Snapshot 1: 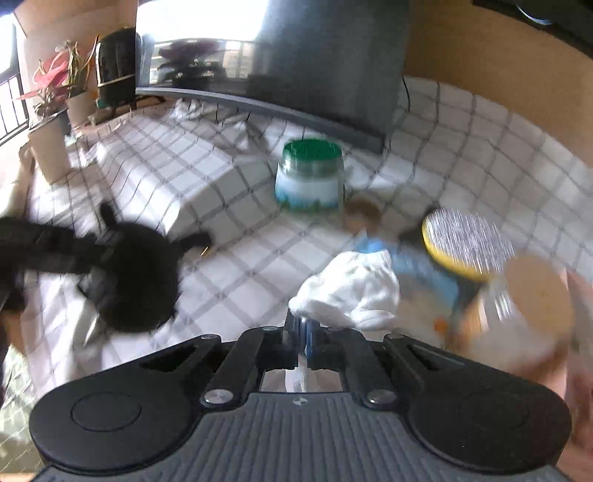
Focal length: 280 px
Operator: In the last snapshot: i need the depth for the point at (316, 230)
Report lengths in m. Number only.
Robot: 0.319
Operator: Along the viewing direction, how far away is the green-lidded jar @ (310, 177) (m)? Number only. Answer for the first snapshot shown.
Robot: 0.282
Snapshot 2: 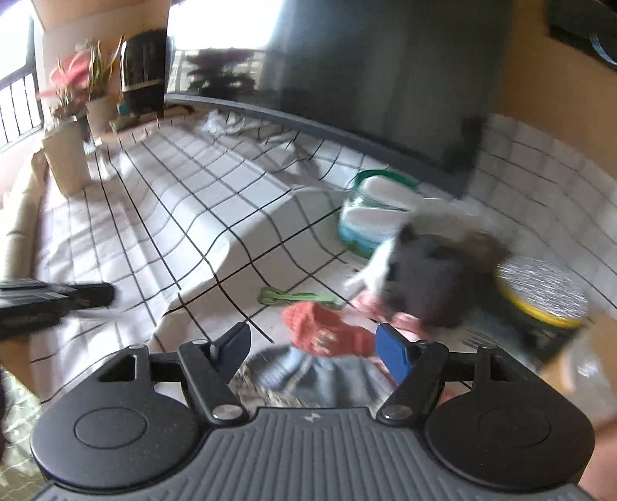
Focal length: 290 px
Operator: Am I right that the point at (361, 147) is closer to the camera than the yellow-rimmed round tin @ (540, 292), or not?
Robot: nope
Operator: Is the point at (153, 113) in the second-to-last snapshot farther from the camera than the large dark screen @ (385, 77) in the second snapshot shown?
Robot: yep
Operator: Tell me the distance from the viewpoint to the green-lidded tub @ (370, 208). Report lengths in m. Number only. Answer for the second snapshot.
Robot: 0.250
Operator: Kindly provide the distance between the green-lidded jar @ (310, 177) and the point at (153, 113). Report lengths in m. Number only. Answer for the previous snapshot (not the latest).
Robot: 0.598
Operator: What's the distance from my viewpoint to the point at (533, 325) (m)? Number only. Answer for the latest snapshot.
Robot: 0.186
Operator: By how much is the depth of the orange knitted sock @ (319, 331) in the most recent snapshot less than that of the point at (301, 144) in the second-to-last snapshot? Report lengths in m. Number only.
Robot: 0.075
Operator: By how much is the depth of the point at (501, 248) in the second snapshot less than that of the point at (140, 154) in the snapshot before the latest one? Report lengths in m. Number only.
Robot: 0.094
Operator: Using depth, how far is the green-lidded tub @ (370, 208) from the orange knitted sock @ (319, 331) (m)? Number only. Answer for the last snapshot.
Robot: 0.115
